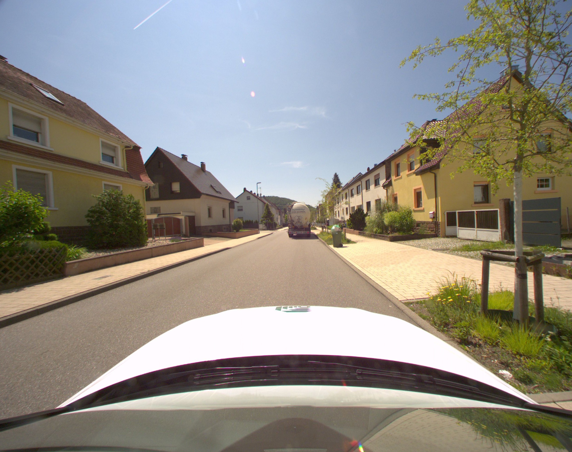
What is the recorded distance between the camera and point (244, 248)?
14.2m

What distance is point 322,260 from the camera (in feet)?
28.8

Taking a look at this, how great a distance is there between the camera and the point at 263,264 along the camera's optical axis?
8.34m

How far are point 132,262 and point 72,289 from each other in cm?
374

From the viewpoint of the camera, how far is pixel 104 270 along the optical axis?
706 cm

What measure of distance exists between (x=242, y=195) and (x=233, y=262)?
1989 inches

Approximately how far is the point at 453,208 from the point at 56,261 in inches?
722

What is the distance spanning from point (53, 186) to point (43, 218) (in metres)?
5.47

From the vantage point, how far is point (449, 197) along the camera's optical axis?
13233 millimetres

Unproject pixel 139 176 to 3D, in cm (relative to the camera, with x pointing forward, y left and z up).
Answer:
(1463, 1031, 328)

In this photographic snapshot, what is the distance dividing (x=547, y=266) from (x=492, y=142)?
4.58 metres

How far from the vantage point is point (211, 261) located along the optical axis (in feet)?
31.0

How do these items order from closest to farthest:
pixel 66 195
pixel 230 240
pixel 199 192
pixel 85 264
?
pixel 85 264 < pixel 66 195 < pixel 230 240 < pixel 199 192

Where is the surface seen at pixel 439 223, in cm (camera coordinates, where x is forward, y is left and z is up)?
(1349, -943, 11)

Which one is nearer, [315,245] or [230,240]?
[315,245]

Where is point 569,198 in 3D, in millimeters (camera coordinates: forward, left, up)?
(12955, -16926, 1543)

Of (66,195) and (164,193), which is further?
(164,193)

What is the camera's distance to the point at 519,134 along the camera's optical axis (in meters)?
2.58

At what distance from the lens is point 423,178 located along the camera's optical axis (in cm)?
1502

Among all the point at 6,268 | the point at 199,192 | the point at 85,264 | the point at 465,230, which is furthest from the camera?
the point at 199,192

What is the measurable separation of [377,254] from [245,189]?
170 ft

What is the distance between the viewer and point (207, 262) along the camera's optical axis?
917 cm

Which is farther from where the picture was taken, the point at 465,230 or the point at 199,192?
the point at 199,192
